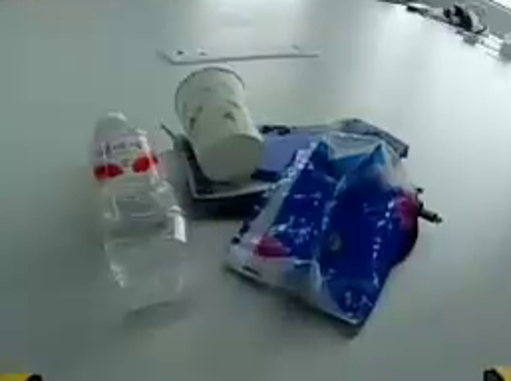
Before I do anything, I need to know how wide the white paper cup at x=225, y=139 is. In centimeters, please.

5.0 centimeters

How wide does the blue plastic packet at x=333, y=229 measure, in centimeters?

11.2 centimeters

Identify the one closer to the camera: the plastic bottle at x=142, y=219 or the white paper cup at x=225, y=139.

The plastic bottle

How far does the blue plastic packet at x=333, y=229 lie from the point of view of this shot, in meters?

0.293 meters

